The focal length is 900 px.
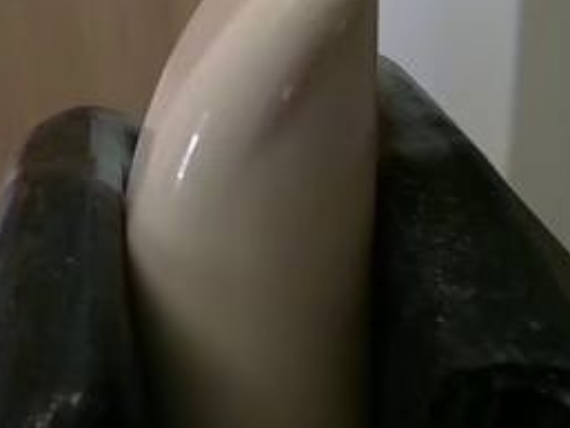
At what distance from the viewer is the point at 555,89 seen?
89.8cm

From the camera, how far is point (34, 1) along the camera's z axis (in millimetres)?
964

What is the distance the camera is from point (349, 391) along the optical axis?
7.1 cm

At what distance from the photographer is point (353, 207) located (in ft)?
0.218

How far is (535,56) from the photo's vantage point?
868 millimetres
